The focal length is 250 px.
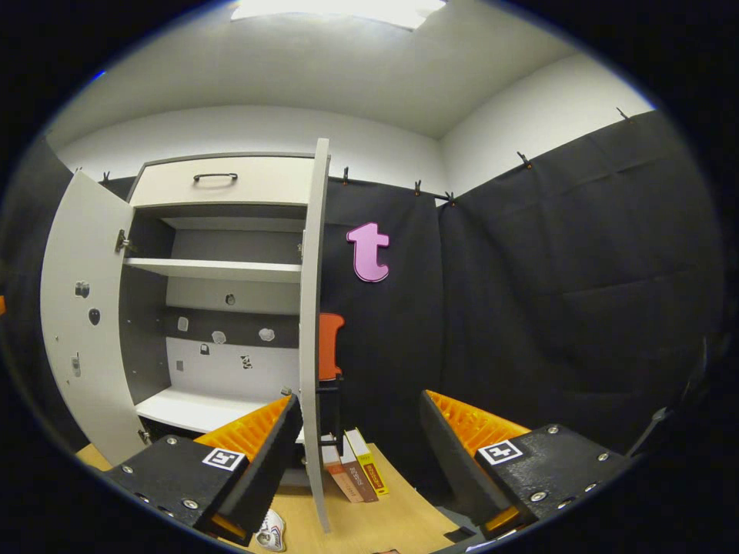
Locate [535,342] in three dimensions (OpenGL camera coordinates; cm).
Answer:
(56.4, -24.2, -66.4)

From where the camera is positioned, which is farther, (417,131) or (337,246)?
(417,131)

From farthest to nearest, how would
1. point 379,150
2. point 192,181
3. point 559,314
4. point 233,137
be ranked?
point 379,150, point 233,137, point 559,314, point 192,181

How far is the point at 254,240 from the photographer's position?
0.745 meters

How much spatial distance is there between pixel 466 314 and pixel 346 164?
156.8 cm

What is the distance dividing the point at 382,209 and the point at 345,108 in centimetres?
167.3

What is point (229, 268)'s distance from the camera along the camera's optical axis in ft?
1.594

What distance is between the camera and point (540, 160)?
692mm

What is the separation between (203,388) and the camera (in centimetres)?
63.1

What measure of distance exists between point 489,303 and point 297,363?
2.521 feet

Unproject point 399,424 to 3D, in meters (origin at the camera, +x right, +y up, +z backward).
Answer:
(0.142, -0.733, -0.897)

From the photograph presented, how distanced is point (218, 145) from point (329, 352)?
1847 millimetres

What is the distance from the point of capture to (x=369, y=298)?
3.159 ft

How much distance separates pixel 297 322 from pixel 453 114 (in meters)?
2.432

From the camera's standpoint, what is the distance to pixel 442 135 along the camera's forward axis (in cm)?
217.2

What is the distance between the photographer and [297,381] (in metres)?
0.769

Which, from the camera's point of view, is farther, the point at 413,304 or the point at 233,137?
the point at 233,137

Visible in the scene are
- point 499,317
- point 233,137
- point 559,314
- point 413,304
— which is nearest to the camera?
point 559,314

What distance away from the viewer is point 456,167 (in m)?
1.954

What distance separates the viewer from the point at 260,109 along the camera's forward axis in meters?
1.503

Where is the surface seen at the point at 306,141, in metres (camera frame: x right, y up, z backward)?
(-0.495, 1.275, -1.686)

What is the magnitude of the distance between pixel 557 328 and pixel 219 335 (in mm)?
1112

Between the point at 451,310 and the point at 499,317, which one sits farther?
the point at 451,310
